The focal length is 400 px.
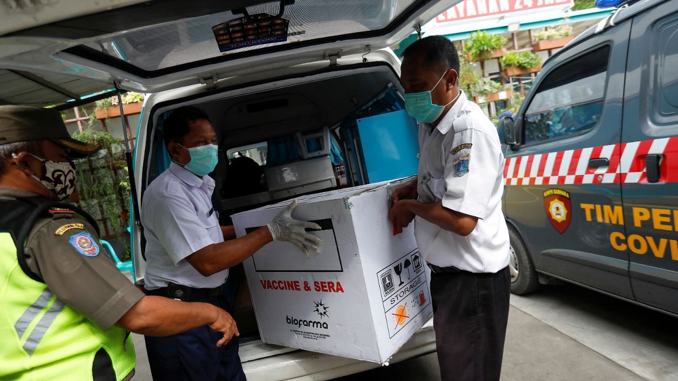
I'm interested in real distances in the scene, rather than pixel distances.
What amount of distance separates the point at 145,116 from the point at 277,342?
1.41m

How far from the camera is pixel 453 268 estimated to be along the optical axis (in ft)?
5.19

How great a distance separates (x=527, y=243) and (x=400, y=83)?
187 cm

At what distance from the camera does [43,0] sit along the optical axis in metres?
0.82

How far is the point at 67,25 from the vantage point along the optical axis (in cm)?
93

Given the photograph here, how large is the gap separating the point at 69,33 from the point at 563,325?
3.45 m

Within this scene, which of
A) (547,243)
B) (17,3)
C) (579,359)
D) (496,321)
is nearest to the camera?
(17,3)

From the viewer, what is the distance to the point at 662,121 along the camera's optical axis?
2.13m

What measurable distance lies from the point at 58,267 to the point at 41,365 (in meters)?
0.29

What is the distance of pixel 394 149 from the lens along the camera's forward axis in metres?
2.71

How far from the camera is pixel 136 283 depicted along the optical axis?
207 centimetres

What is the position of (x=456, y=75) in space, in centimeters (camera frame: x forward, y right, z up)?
(160, 47, 46)

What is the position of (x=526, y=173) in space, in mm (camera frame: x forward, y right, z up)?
(3176, 1497, 133)

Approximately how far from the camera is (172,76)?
2.03 meters

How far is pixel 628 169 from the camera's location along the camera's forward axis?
90.4 inches

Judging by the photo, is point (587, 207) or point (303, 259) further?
point (587, 207)

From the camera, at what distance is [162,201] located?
1.69 m

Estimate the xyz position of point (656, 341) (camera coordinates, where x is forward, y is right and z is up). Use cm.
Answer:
(262, 209, -99)

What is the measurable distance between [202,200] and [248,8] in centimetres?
89

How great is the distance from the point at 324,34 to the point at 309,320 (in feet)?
4.48

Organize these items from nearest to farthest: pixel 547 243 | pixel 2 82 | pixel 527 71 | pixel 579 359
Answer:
1. pixel 2 82
2. pixel 579 359
3. pixel 547 243
4. pixel 527 71

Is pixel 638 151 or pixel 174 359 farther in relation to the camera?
pixel 638 151

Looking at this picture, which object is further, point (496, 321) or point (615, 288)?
point (615, 288)
